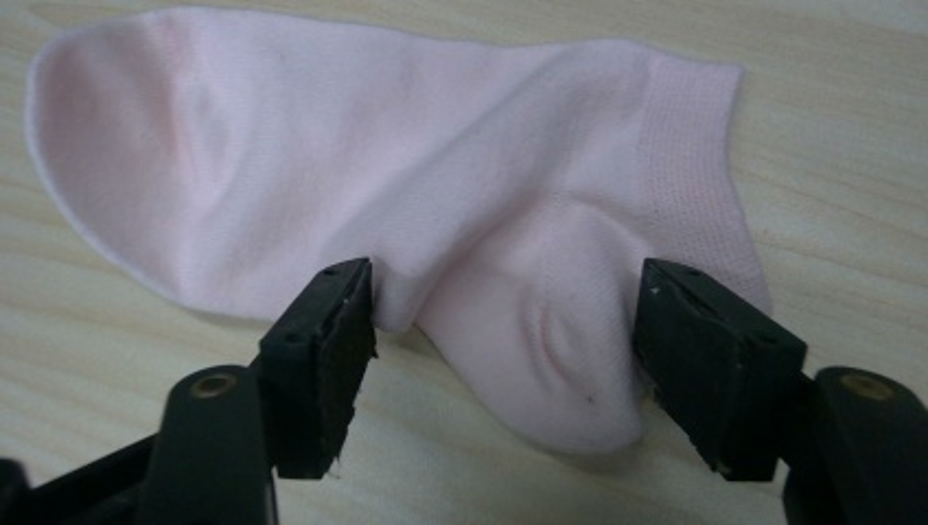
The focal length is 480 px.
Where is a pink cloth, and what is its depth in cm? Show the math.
Position in the image: (261, 147)
Edges: (61, 204), (755, 258)
Size in the image = √((755 − 61)² + (258 − 204)²) = 696 px
Actual size ≈ 17.4 cm
Depth = focal length × actual size ÷ size in the image = 480 × 17.4 ÷ 696 = 12.0 cm
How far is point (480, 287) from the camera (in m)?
0.111
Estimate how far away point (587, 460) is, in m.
0.101
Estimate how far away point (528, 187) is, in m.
0.113
